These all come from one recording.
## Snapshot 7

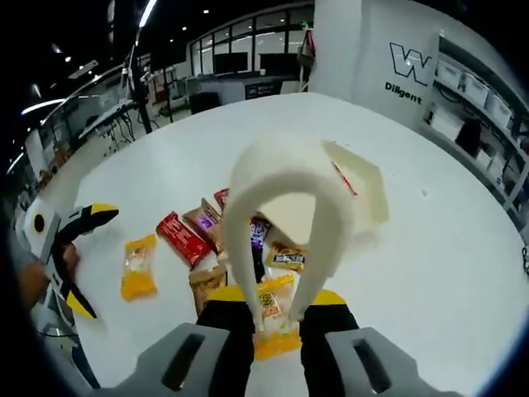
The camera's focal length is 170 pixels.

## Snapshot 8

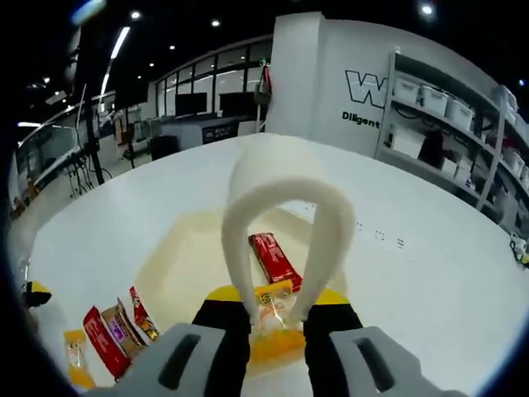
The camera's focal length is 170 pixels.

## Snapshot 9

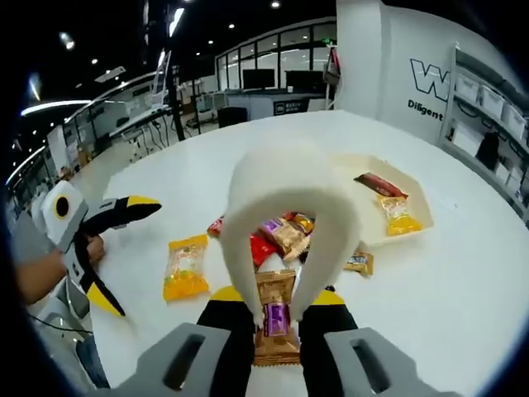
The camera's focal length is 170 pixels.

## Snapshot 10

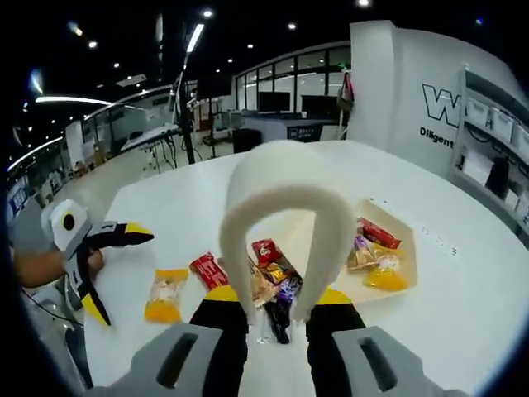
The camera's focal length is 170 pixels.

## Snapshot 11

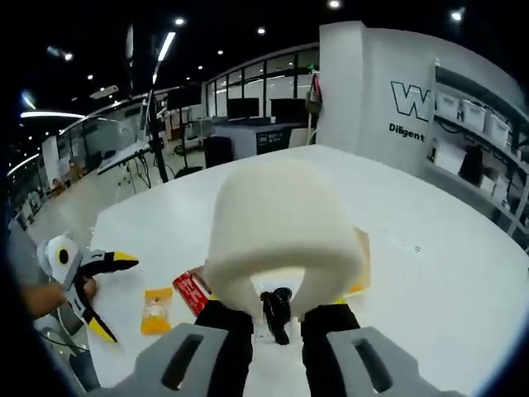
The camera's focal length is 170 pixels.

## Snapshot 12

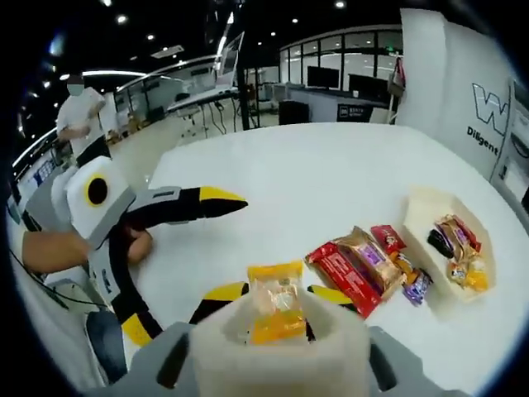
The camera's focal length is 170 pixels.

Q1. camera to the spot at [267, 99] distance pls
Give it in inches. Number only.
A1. 153.7

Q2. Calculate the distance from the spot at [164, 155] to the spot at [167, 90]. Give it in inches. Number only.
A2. 214.3

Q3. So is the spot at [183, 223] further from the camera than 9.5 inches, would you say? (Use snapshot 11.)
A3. Yes.

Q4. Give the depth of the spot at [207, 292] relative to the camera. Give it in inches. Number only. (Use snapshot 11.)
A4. 8.2

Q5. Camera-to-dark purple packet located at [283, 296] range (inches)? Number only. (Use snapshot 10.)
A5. 6.8

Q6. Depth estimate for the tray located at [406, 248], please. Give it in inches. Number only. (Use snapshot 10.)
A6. 7.8

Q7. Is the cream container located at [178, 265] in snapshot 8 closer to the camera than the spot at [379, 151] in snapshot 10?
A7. Yes.

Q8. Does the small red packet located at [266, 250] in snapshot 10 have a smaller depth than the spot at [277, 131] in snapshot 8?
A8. Yes.

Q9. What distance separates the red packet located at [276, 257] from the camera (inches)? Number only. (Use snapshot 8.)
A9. 7.3

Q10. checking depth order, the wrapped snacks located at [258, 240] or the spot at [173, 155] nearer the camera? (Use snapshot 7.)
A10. wrapped snacks located at [258, 240]

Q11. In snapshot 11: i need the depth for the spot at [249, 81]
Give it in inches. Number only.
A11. 147.6

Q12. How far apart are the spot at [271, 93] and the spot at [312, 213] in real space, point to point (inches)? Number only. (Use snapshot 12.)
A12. 189.3

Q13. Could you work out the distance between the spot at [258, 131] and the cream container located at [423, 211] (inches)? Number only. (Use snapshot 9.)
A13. 18.8

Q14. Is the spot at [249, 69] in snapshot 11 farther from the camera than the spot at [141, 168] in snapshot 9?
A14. Yes.

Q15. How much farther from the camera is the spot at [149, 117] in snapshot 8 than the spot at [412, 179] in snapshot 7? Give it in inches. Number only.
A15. 129.3

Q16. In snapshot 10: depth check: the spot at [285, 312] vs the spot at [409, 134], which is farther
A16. spot at [409, 134]

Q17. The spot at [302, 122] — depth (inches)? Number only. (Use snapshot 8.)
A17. 84.2

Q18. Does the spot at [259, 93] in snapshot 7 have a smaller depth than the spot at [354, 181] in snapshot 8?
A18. No.

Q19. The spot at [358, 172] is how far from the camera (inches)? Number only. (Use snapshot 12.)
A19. 11.8

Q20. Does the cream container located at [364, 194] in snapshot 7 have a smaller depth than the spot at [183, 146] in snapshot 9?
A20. Yes.

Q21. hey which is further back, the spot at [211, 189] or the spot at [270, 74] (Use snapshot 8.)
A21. spot at [270, 74]

